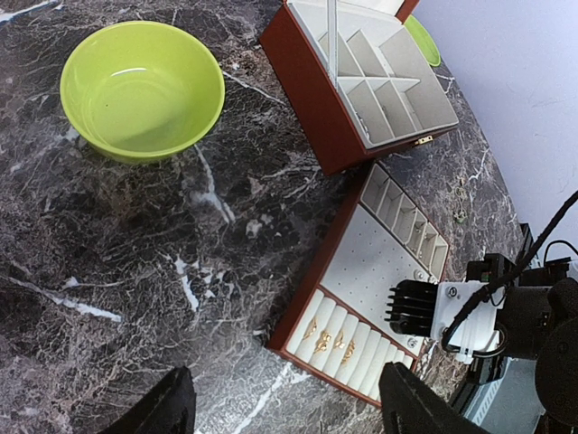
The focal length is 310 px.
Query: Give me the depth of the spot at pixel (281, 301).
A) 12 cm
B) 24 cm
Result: B
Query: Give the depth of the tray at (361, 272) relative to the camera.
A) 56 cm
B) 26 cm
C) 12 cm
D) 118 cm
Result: B
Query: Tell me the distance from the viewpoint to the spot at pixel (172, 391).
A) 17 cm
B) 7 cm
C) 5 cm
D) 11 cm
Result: B
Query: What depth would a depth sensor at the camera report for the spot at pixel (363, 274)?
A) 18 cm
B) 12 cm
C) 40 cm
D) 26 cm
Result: D
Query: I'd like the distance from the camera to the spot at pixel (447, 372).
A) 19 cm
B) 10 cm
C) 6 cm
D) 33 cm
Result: D
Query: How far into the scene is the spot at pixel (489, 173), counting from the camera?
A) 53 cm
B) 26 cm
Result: A
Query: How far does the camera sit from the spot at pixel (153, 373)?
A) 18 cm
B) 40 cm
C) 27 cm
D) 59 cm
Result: A
